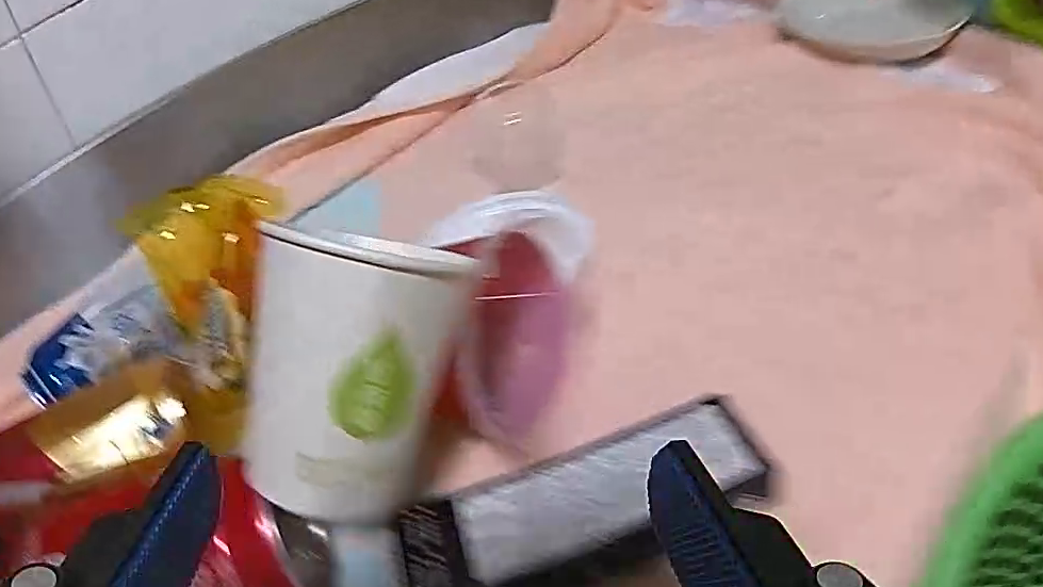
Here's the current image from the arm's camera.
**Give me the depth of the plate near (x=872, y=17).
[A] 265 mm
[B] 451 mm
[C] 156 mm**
B

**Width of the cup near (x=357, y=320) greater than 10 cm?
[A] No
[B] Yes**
A

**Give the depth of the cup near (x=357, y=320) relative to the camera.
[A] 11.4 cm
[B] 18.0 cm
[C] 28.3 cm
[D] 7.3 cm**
B

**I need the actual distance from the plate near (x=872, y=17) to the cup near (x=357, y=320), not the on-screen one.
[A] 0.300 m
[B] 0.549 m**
B

